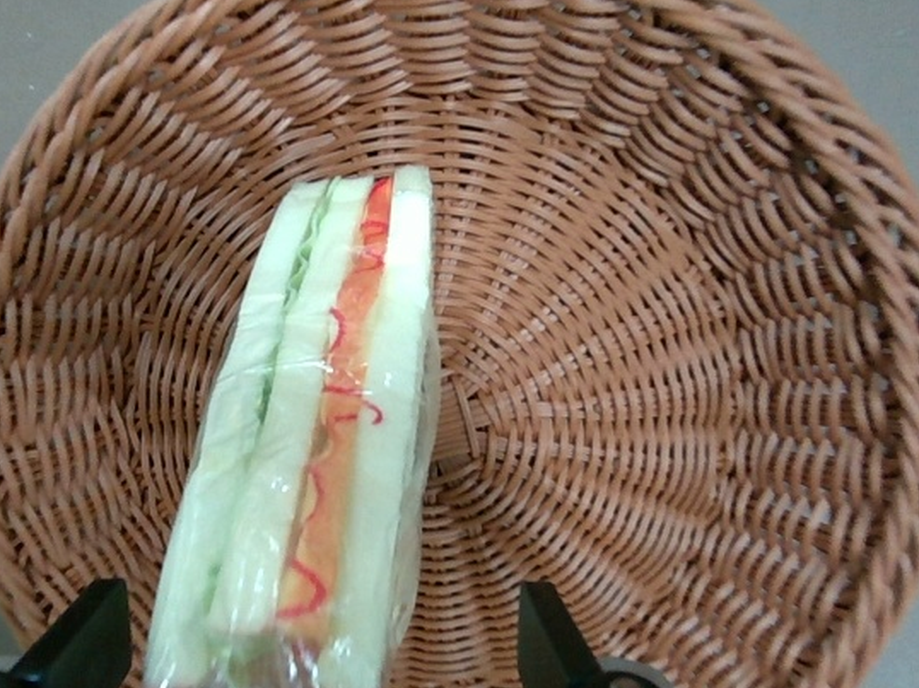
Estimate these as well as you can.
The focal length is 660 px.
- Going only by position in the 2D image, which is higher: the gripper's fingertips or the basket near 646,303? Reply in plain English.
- The basket near 646,303 is higher in the 2D image.
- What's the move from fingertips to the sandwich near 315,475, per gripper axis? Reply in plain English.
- The fingertips will meet the sandwich near 315,475 after a gripper-frame move of 0.2cm to the left, 3.4cm up and 1.4cm back.
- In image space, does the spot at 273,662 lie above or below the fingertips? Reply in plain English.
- The spot at 273,662 appears below the fingertips in the photo.
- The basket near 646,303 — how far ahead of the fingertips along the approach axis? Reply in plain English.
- To be level with the basket near 646,303, the gripper must still advance 6.9cm.
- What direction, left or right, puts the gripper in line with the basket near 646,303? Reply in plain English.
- In this image, the basket near 646,303 sits on the gripper's right.
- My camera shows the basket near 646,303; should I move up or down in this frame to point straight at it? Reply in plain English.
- In my own camera frame, to point at the basket near 646,303 I have to go up.
